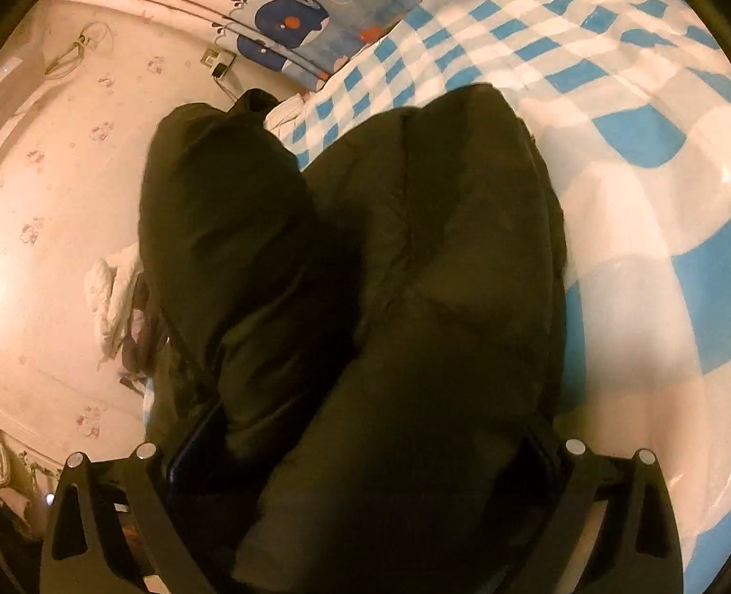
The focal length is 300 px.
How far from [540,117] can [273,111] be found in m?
0.920

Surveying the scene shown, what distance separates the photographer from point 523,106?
0.183 meters

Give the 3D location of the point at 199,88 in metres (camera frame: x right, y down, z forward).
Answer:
(-0.761, -0.970, 0.949)

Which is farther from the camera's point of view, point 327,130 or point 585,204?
point 327,130

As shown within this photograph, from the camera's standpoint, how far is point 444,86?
0.309m

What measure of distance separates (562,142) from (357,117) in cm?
48.1

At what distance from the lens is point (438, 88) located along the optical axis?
0.322 metres

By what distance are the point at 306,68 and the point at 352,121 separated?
502 mm

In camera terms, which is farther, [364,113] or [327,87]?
[327,87]

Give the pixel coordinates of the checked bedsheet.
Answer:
(625, 141)

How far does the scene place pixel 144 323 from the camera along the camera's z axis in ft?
2.009

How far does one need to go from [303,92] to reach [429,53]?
65.4 centimetres

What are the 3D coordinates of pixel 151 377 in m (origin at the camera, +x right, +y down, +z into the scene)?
(-0.582, 0.215, 0.629)

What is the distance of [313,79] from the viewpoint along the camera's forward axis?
79.7 centimetres

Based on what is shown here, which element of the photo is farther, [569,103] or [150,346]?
[150,346]

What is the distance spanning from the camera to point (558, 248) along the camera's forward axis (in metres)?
0.116

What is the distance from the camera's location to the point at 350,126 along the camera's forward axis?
528 mm

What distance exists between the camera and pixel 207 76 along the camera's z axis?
0.895m
